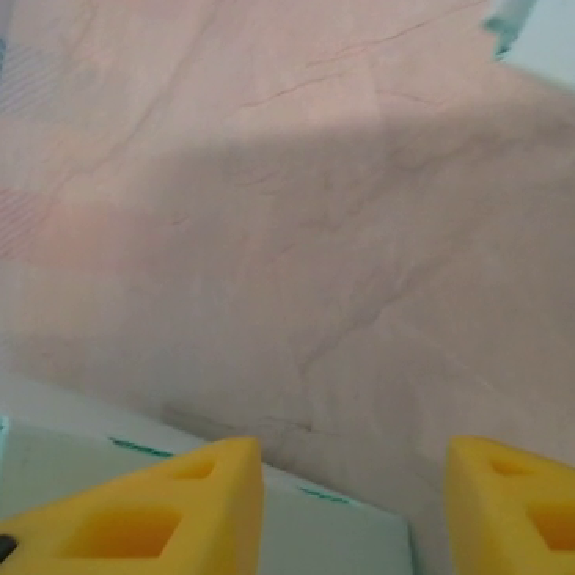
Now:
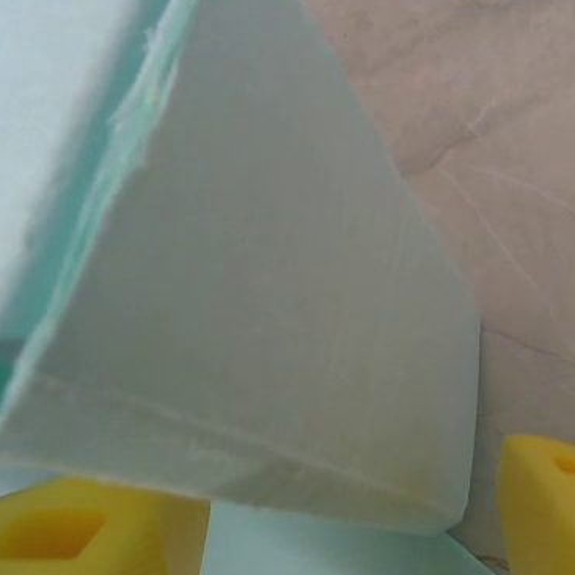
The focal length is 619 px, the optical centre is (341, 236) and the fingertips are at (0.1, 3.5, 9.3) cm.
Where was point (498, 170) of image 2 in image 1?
[417, 327]
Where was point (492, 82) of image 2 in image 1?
[411, 243]
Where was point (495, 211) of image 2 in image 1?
[416, 364]
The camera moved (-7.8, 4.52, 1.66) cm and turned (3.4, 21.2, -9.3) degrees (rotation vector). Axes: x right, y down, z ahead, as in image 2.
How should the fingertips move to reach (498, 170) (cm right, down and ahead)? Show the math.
In image 1: (417, 327)
Lens distortion: small
With the camera's turn undone = (417, 327) rotated by (-3.4, -21.2, 9.3) degrees = (165, 361)
Parallax in x = 165 - 498 = -333 px
Pixels from centre = 165 - 341 = -176 px
Depth = (focal length * move right - pixels from centre * move ahead) / parallax = (619 * (-7.8) - (-176) * 1.66) / (-333) = (-4828.2 - (-292.16)) / (-333) = -4536.04 / (-333) = 13.6 cm
Right of the camera = (x - centre x) * depth / focal length = (498 - 341) * 13.6 / 619 = 3.4 cm
Down from the camera = (y - centre y) * depth / focal length = (170 - 236) * 13.6 / 619 = -1.5 cm
From the fingertips = (right, down, depth) - fingertips = (3.4, -1.5, 13.6) - (0.1, 3.5, 9.3) = (3.3, -5.0, 4.3) cm
Would the fingertips close on that exact spot? no
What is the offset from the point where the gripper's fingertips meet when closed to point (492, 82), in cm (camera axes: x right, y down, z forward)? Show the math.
In image 1: (411, 243)
Lens distortion: small
With the camera's turn undone = (411, 243) rotated by (-3.4, -21.2, 9.3) degrees = (174, 273)
Parallax in x = 174 - 492 = -318 px
Pixels from centre = 174 - 341 = -167 px
Depth = (focal length * move right - pixels from centre * move ahead) / parallax = (619 * (-7.8) - (-167) * 1.66) / (-318) = (-4828.2 - (-277.22)) / (-318) = -4550.98 / (-318) = 14.3 cm
Right of the camera = (x - centre x) * depth / focal length = (492 - 341) * 14.3 / 619 = 3.5 cm
Down from the camera = (y - centre y) * depth / focal length = (82 - 236) * 14.3 / 619 = -3.6 cm
From the fingertips = (right, down, depth) - fingertips = (3.5, -3.6, 14.3) - (0.1, 3.5, 9.3) = (3.4, -7.1, 5.0) cm
Would the fingertips close on that exact spot? no
